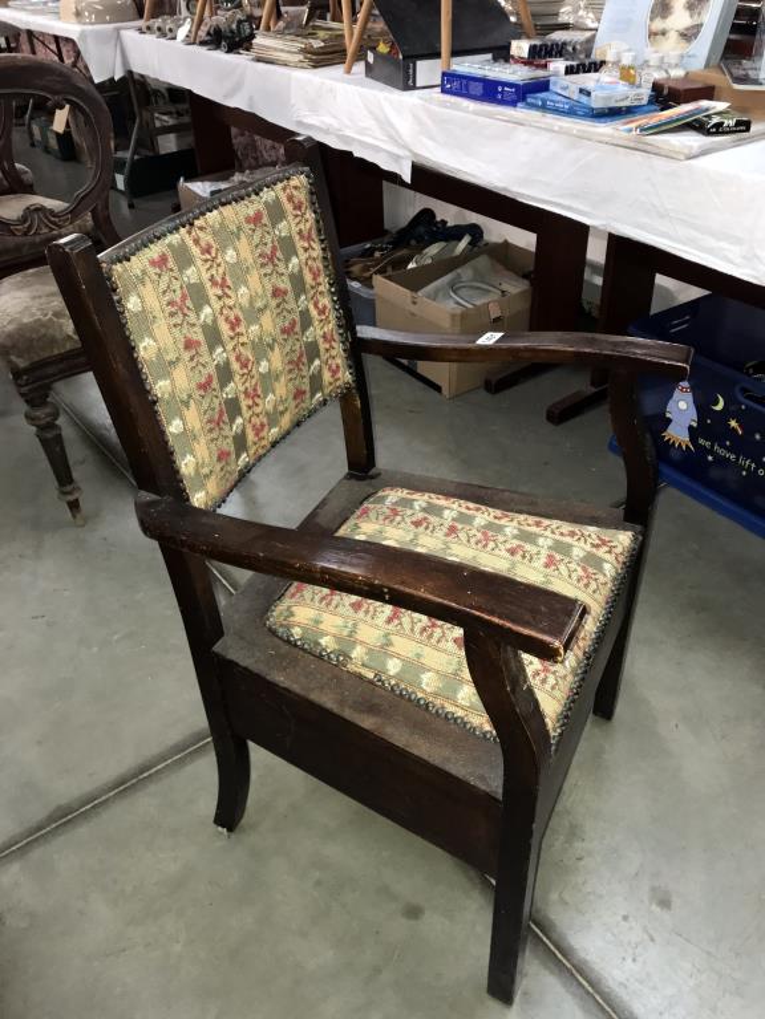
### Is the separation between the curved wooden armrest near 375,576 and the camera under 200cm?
yes

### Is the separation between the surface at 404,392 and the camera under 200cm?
no

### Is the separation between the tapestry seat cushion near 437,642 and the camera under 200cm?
yes

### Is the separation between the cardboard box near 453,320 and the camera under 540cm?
yes

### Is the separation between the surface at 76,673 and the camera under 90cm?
no

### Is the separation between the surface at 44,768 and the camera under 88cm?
no

